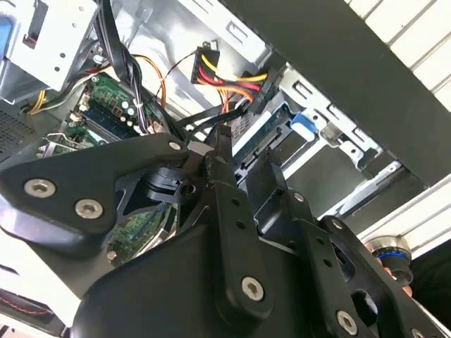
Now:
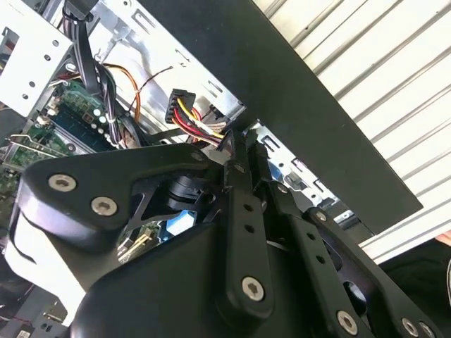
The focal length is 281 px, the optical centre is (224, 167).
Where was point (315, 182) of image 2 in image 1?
[354, 130]
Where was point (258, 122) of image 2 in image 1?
[287, 67]
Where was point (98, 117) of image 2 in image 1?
[126, 109]
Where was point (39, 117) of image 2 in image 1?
[72, 115]
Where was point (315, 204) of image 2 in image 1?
[355, 161]
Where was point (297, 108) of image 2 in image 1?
[328, 42]
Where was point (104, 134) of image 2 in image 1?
[133, 126]
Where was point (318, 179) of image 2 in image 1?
[358, 126]
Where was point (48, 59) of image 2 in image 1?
[76, 26]
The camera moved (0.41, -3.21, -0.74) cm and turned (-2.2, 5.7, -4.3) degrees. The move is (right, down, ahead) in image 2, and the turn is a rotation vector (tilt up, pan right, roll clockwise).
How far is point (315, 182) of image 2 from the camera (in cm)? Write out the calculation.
Same point in image 1: (354, 130)
Lens distortion: small
Corrected for the turn = (354, 130) rotated by (2.2, -5.7, 4.3) degrees = (325, 129)
Disparity in y = 129 - 182 = -53 px
Pixels from centre = 129 - 167 = -38 px
Depth = (focal length * move down - pixels from centre * move ahead) / disparity = (281 * (-3.21) - (-38) * (-0.74)) / (-53) = (-902.01 - 28.12) / (-53) = -930.13 / (-53) = 17.5 cm
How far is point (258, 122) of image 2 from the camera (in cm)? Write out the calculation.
Same point in image 1: (287, 67)
Lens distortion: small
Corrected for the turn = (287, 67) rotated by (2.2, -5.7, 4.3) degrees = (267, 61)
Disparity in y = 61 - 122 = -61 px
Pixels from centre = 61 - 167 = -106 px
Depth = (focal length * move down - pixels from centre * move ahead) / disparity = (281 * (-3.21) - (-106) * (-0.74)) / (-61) = (-902.01 - 78.44) / (-61) = -980.45 / (-61) = 16.1 cm
